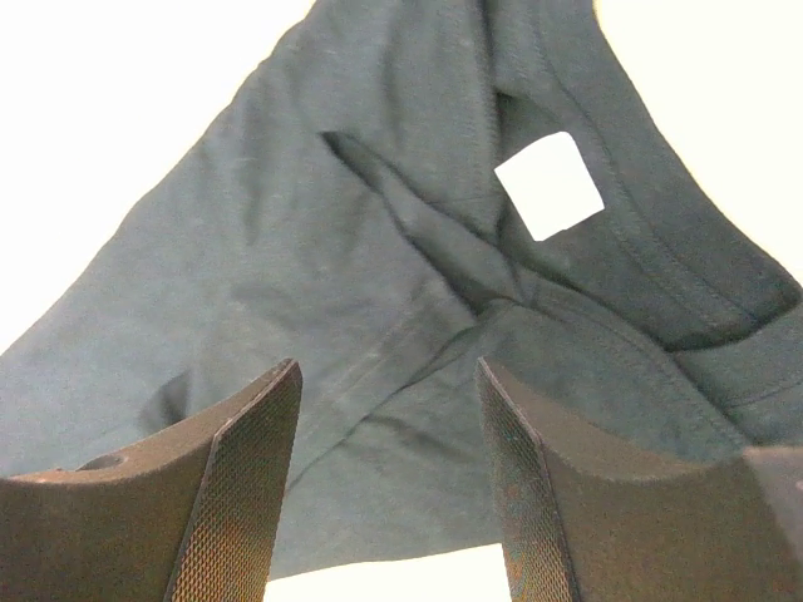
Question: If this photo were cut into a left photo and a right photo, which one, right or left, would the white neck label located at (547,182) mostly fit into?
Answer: right

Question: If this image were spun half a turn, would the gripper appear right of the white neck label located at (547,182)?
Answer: yes

